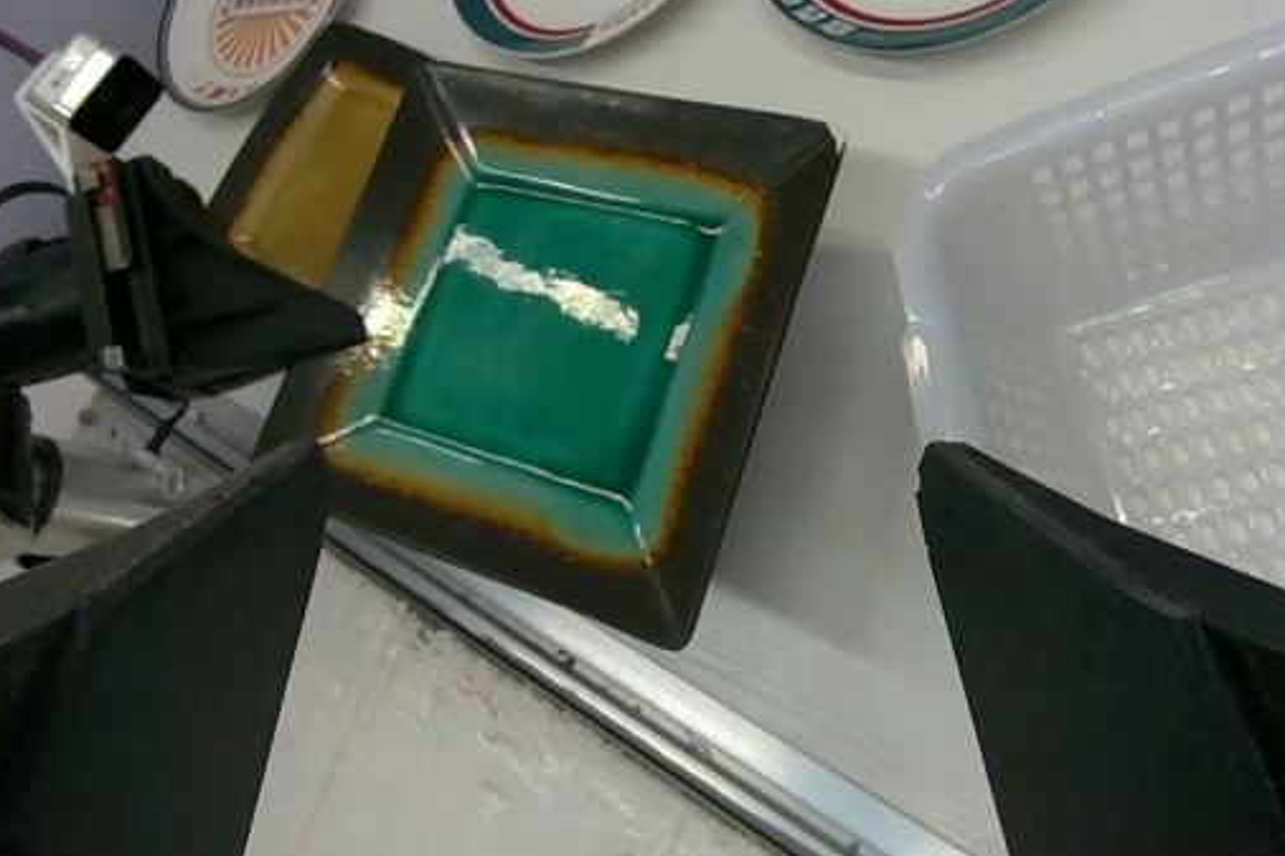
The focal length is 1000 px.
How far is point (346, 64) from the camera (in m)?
0.644
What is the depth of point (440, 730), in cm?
47.6
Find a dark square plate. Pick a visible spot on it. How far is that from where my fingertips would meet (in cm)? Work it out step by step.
Where the fingertips would meet: at (619, 468), depth ~ 14.9 cm
Dark square plate: at (572, 265), depth ~ 41.4 cm
Ahead = object depth - fingertip depth = 41.4 - 14.9 = 26.5 cm
Right of the fingertips ~ -2.3 cm
Down from the fingertips ~ -4.2 cm
Straight-line distance = sqrt(ahead**2 + right**2 + down**2) = sqrt(26.5**2 + (-2.3)**2 + (-4.2)**2) = 26.9 cm
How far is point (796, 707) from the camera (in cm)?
40.6
